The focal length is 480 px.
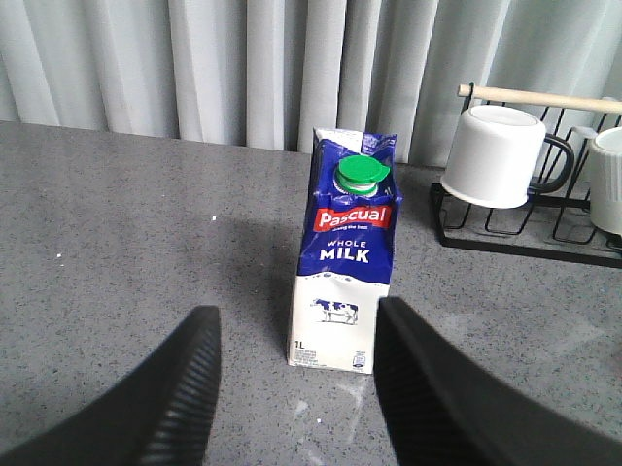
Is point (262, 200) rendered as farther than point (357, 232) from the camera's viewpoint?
Yes

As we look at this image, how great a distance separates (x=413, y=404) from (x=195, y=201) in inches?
22.11

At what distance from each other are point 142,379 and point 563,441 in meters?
0.065

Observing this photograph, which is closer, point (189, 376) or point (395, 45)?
point (189, 376)

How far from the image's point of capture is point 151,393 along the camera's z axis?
77mm

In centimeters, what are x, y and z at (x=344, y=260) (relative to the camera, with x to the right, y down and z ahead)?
(2.5, 3.7, 35.7)

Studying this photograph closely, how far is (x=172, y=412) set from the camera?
7.7 cm

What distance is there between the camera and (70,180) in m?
0.641

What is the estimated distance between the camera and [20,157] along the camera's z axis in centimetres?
67.9

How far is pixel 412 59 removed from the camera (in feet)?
2.166

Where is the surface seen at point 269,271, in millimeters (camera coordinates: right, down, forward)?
(-46, 65, 521)

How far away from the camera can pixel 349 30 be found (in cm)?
65.1

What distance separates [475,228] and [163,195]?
40.5 centimetres

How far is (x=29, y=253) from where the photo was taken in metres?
0.517

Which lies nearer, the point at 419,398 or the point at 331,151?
the point at 419,398

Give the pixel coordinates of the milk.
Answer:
(346, 262)

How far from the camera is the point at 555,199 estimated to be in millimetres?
673

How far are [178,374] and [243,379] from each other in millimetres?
347
